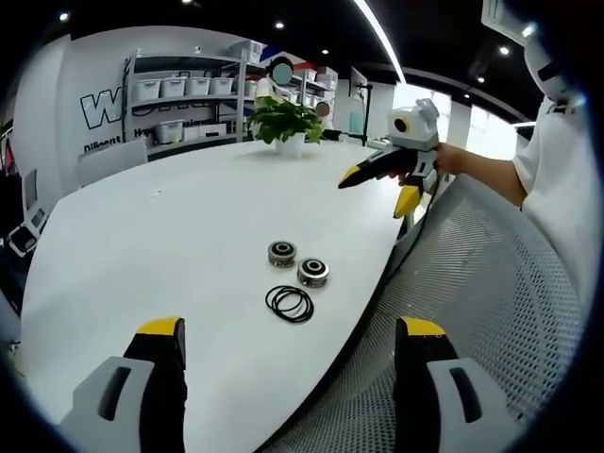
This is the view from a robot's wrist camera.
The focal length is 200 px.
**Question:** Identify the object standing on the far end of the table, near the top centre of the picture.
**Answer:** It is a leafy green plant in a white pot.

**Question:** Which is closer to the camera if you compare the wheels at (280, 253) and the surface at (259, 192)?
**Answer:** The wheels at (280, 253)

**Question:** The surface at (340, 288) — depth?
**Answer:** Approx. 25.4 cm

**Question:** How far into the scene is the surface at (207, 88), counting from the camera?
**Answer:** Approx. 173.7 cm

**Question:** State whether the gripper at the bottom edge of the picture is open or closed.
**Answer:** It is open.

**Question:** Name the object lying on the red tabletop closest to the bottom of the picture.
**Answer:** The tabletop is white, not red; thin black loops lie there.

